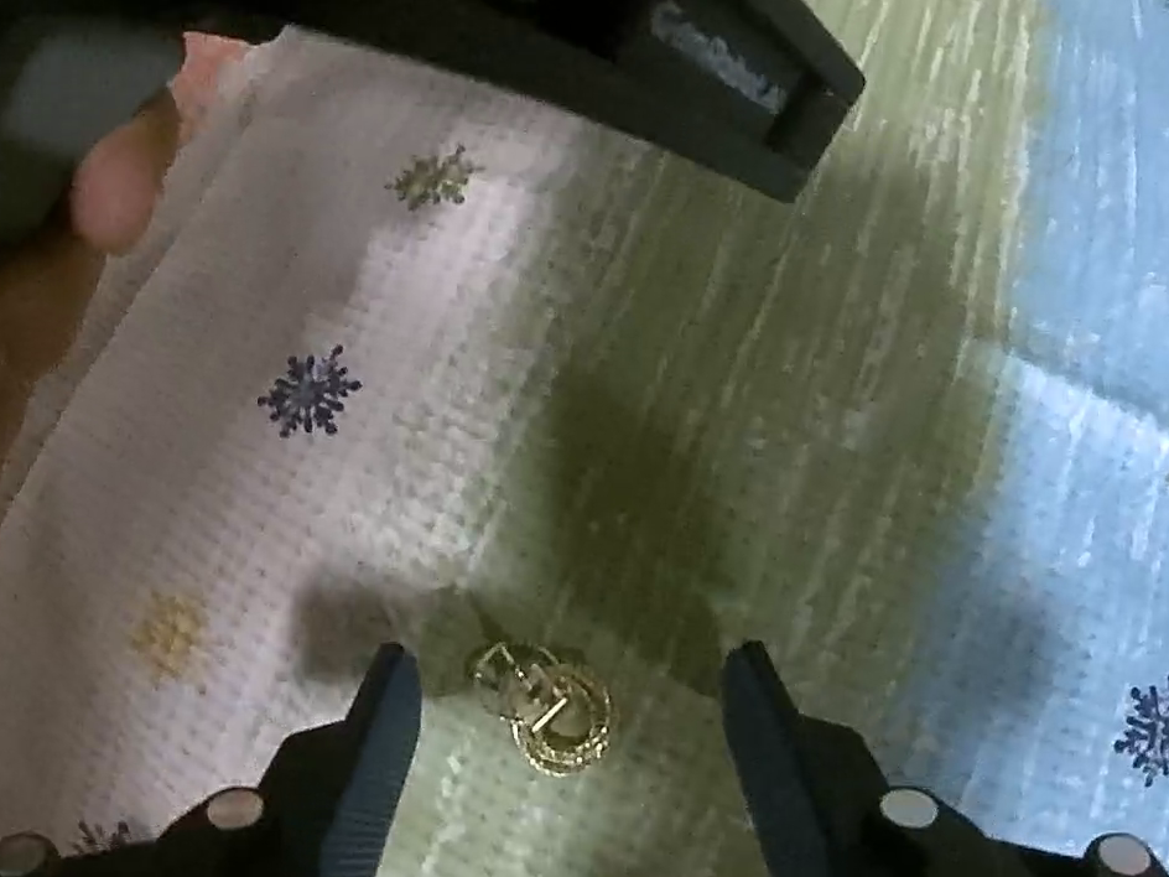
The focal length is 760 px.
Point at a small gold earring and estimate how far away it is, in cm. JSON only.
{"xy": [546, 707], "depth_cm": 13.1}
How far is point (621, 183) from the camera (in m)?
0.160
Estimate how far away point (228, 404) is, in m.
0.156
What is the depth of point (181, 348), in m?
0.162
